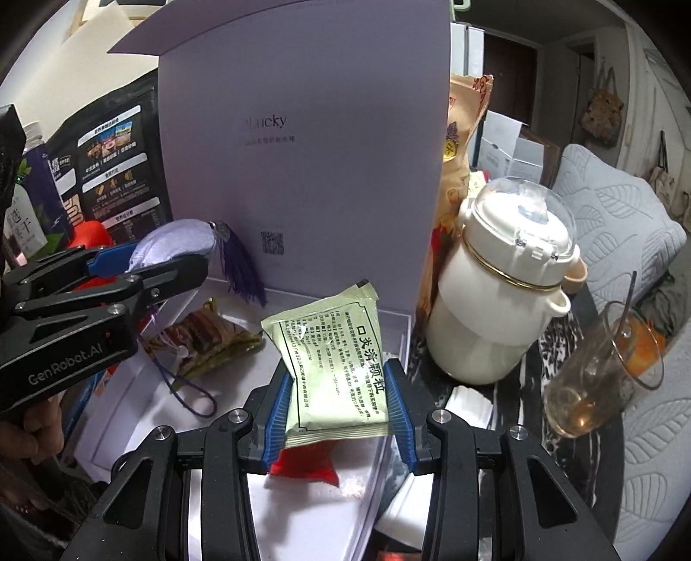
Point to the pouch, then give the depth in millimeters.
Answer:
(173,242), 126 millimeters

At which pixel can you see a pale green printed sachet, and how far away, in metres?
(336,367), 0.116 metres

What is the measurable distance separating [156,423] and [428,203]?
0.283 m

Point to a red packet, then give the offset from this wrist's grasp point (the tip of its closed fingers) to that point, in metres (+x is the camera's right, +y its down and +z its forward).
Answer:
(307, 466), offset (-0.022, 0.074, 0.015)

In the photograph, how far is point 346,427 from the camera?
103mm

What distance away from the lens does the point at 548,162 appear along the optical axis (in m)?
0.479

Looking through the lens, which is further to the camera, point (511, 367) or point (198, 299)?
point (198, 299)

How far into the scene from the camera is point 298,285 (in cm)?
21.1

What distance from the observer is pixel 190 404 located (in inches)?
7.83

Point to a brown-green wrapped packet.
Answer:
[211, 341]

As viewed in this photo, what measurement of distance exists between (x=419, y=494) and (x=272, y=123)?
258 millimetres

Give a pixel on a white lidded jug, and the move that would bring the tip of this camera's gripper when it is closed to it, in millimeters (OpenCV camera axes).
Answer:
[502, 294], offset (96, -37, 10)

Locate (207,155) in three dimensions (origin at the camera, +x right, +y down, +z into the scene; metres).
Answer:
(-0.099, -0.104, 0.161)

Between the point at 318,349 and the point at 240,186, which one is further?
the point at 240,186

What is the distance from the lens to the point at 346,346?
0.407ft

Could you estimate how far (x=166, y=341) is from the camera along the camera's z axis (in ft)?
0.620

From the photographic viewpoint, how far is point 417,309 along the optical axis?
8.08 inches

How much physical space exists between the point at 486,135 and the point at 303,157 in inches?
25.40

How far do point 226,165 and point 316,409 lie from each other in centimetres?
17.0

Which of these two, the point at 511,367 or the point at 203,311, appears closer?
the point at 511,367

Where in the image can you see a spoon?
(629, 300)

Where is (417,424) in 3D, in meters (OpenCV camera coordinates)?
(0.024, 0.041, 0.075)

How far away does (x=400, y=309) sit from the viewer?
199 millimetres
